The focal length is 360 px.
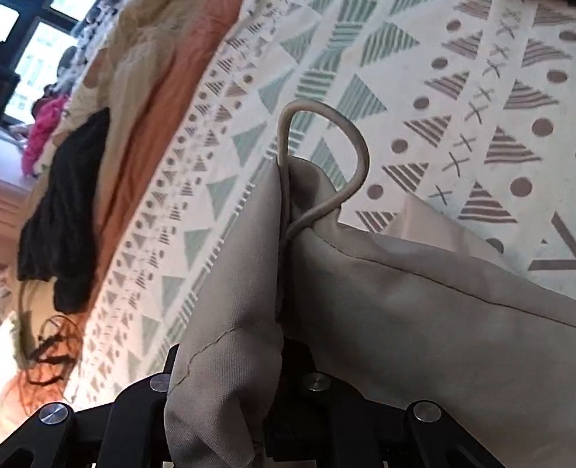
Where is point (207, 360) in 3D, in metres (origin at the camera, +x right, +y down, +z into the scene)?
(-0.017, 0.028, 0.075)

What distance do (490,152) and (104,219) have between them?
77.0 centimetres

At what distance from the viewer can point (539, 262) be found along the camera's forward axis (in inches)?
7.16

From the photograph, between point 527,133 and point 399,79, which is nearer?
point 527,133

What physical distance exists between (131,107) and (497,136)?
2.595 ft

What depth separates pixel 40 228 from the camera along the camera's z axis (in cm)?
90.4

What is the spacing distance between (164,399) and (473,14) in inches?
13.98

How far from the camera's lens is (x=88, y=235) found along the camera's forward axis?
29.30 inches

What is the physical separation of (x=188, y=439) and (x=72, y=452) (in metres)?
0.026

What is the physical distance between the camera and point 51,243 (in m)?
0.750

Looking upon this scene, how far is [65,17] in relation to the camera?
1594 mm

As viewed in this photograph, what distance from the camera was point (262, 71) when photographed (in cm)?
48.6

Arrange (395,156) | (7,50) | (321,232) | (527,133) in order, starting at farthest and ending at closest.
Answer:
(7,50)
(395,156)
(527,133)
(321,232)

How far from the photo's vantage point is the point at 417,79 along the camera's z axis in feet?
0.957

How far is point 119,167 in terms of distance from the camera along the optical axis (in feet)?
2.441

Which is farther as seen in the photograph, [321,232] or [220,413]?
[321,232]

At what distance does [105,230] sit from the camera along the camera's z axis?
744mm

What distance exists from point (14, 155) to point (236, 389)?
83.15 inches

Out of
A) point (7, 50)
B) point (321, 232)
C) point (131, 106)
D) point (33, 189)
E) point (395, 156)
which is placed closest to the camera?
point (321, 232)

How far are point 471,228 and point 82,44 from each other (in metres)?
1.884

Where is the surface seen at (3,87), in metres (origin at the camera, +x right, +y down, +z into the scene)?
(-1.333, -0.704, 1.214)

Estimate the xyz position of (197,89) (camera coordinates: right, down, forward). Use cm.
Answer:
(-16.7, -27.5, 63.2)

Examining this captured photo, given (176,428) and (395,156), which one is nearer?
(176,428)
